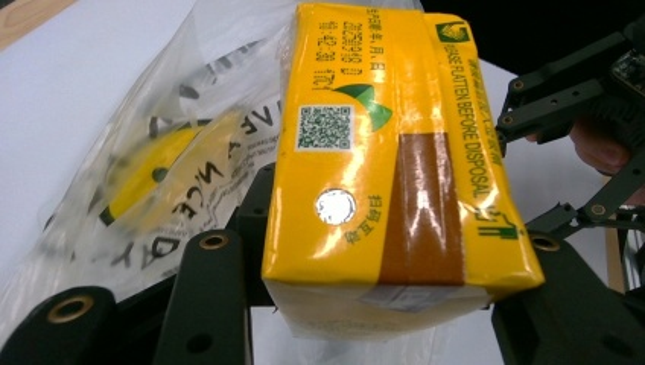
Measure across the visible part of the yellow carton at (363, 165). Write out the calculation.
Physical size ≈ 5.1 cm
Opposite edges: (274, 192), (493, 128)
Apparent size = sqrt((493 - 274)^2 + (192 - 128)^2) = 228 px
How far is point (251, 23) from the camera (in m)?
0.317
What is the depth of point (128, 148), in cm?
19.7
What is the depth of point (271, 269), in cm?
6.0
